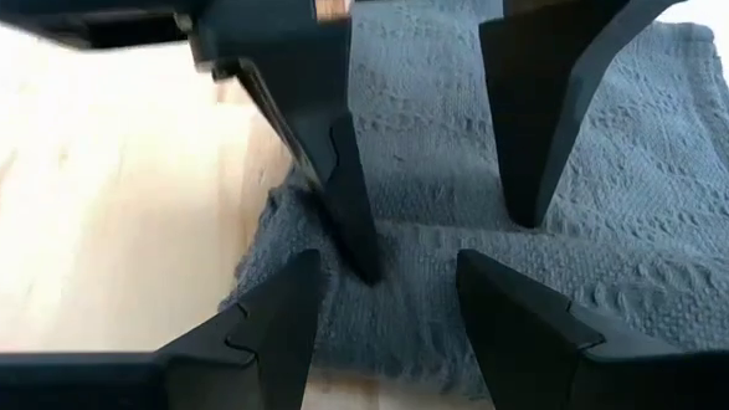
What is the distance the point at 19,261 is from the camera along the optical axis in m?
0.115

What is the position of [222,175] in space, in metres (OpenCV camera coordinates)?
(-0.053, -0.011, 0.150)

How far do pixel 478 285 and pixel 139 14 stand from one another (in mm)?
88

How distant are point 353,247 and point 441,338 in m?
0.036

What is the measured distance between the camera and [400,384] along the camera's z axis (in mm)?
114

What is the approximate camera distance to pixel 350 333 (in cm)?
11.4

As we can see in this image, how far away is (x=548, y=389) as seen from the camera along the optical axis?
6.6cm

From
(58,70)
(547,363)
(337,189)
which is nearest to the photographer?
(547,363)

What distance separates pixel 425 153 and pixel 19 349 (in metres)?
0.140

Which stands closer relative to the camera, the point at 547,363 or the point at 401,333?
the point at 547,363

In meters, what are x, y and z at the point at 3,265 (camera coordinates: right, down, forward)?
(-0.104, 0.017, 0.113)

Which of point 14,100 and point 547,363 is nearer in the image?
point 547,363

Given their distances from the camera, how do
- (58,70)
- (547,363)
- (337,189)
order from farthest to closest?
(58,70) → (337,189) → (547,363)

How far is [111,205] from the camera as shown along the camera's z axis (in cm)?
13.3

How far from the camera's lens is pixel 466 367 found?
0.369ft

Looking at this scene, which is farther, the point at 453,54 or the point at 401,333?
the point at 453,54

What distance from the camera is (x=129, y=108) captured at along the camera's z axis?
0.158 metres

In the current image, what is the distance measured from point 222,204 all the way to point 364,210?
0.057m

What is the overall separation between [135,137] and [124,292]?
64 millimetres

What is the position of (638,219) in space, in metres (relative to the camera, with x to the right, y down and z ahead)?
(0.100, 0.005, 0.147)

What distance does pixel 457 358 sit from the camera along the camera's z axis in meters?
0.113

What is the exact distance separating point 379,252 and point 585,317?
69 mm

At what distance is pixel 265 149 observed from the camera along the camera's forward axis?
16.2cm
